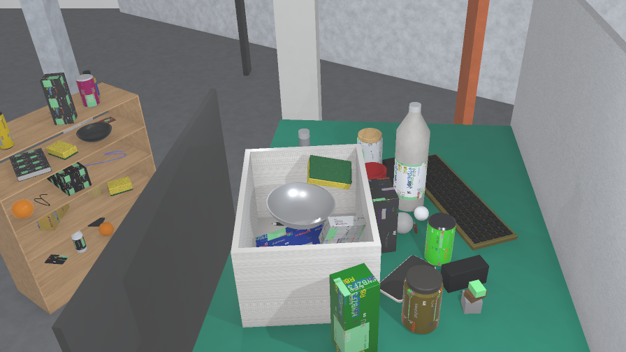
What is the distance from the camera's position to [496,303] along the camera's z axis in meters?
1.236

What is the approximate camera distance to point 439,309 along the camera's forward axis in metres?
1.145

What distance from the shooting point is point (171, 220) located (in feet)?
5.322

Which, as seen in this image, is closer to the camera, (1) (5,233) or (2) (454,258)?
(2) (454,258)

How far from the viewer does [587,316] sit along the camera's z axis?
1143 millimetres

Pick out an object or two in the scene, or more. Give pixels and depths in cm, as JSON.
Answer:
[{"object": "bottle", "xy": [411, 159], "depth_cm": 143.1}, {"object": "ball", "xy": [421, 213], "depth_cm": 146.7}, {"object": "box", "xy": [464, 273], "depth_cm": 124.6}]

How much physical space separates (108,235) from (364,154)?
1389 mm

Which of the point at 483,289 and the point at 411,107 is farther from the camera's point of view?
the point at 411,107

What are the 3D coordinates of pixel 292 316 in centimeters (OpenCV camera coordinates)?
(-4.5, 30.8, 119.1)

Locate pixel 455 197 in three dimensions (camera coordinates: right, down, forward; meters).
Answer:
(0.407, 0.061, 1.551)

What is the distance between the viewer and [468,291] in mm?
1198

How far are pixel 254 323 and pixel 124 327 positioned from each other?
1.225 ft

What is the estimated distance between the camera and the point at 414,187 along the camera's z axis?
148.1 centimetres

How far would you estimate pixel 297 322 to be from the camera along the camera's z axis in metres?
1.202

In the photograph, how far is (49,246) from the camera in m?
2.182

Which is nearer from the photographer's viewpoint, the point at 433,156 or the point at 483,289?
the point at 483,289

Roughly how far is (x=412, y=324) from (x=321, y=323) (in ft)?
0.651

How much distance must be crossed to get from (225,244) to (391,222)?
3.375 feet
